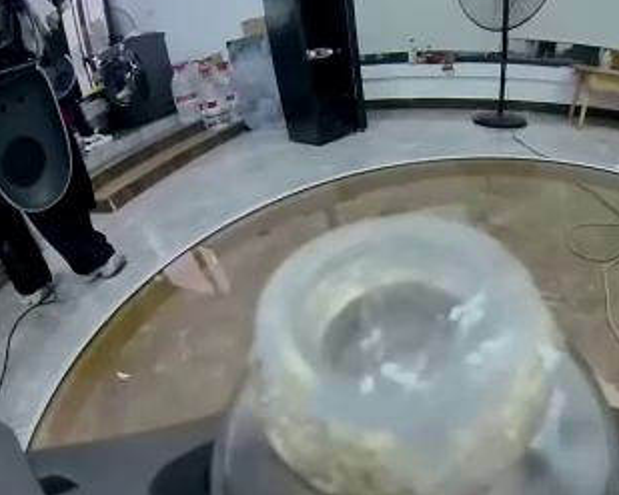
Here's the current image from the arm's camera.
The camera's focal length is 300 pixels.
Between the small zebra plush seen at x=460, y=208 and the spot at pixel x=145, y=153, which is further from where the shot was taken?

not in frame

Locate any table and estimate the distance from the camera (m).

x=173, y=325, 0.25m

